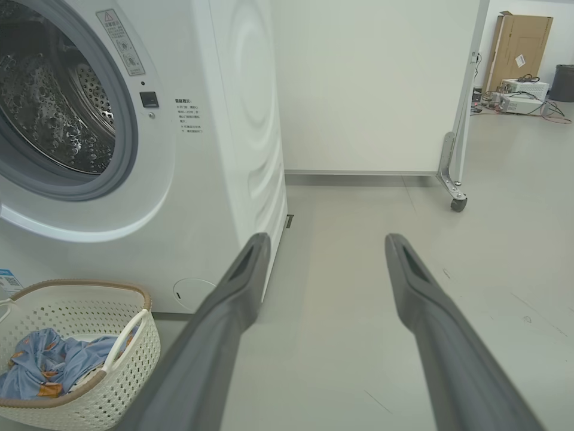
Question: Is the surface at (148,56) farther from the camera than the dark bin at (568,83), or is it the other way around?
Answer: The dark bin at (568,83).

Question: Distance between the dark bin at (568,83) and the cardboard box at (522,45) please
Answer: 50 cm.

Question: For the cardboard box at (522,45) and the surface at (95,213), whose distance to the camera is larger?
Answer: The cardboard box at (522,45).

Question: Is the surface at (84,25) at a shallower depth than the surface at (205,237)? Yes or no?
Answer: Yes.

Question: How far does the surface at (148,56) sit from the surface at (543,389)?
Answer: 82 cm.

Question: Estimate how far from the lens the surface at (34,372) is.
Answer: 50 cm.

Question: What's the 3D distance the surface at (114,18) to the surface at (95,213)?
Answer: 33 cm.

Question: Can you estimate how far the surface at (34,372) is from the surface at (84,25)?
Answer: 54 cm.

